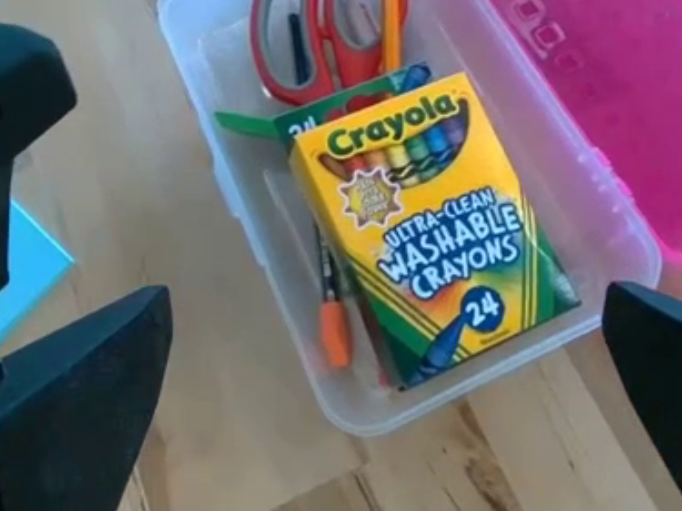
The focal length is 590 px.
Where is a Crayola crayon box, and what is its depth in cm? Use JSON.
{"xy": [404, 171], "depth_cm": 20.9}
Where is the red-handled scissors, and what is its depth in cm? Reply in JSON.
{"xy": [355, 51], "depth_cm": 26.3}
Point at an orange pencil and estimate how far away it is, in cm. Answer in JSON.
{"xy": [391, 6], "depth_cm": 26.2}
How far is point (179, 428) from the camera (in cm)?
24.5
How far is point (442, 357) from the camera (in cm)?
19.8
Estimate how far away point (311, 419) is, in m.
0.240
